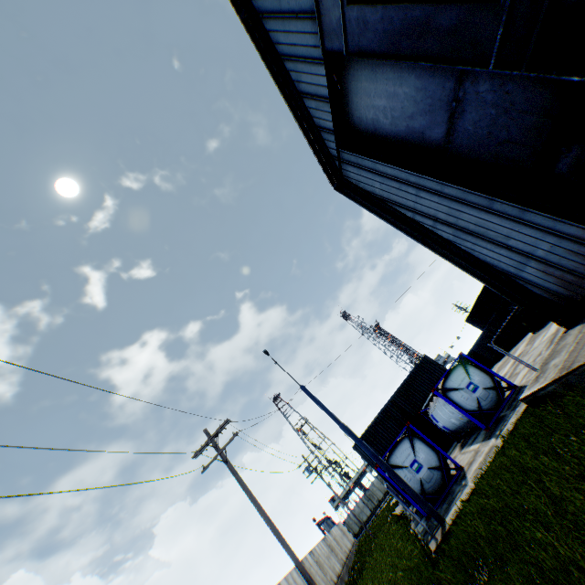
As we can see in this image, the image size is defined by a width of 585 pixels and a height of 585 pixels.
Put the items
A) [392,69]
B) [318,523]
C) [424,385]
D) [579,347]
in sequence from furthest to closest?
[318,523]
[424,385]
[392,69]
[579,347]

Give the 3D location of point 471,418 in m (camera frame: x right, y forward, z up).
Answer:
(9.29, 15.20, -6.53)

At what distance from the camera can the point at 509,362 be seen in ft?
79.8

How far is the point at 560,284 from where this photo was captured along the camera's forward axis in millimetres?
10023

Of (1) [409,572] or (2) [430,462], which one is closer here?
(1) [409,572]

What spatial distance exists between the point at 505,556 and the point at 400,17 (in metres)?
12.5

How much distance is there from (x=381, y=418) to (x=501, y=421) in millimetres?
17083

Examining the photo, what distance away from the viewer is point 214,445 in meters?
14.1

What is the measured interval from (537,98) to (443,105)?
2.42 meters

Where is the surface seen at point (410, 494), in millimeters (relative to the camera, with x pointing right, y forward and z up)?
(4787, 11828, -8150)

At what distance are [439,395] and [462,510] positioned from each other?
7187mm

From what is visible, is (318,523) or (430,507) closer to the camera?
(430,507)

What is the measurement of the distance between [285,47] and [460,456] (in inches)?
861

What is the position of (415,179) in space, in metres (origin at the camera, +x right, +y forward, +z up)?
(4.69, 11.16, 4.31)

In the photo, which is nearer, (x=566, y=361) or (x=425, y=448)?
(x=566, y=361)

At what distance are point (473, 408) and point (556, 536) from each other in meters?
12.1

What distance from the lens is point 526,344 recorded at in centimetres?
2225

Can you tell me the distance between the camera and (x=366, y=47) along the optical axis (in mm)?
8711

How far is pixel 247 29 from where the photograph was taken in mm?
11219

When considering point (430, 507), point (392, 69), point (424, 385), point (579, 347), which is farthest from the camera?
point (424, 385)

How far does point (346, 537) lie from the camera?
38.0 meters

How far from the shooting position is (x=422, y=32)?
746cm

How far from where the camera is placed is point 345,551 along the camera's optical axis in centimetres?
3275
